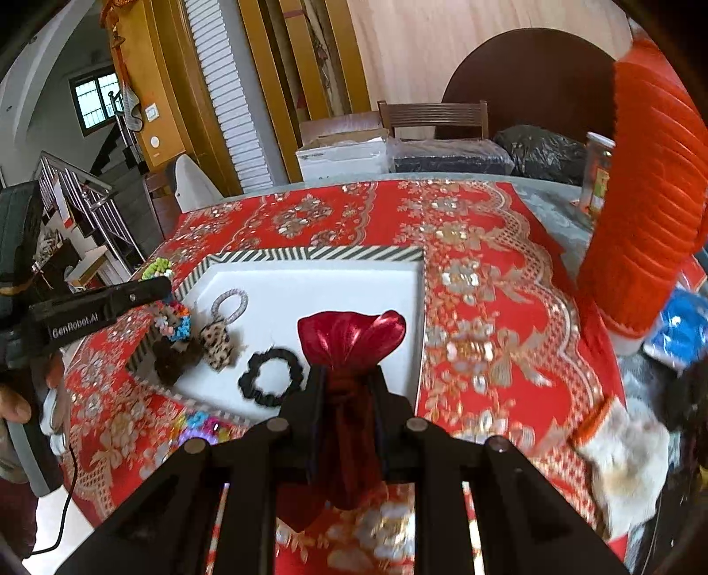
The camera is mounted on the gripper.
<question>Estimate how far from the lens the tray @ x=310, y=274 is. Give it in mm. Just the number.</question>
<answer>356</answer>
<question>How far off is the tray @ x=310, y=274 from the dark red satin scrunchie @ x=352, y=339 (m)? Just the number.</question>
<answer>0.234</answer>
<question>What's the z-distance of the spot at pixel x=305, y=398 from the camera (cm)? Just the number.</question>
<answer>9.2</answer>
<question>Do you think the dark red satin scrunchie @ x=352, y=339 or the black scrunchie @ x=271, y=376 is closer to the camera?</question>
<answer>dark red satin scrunchie</answer>
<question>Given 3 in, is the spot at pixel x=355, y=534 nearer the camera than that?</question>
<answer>No.</answer>
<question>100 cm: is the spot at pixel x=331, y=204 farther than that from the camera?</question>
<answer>No.</answer>
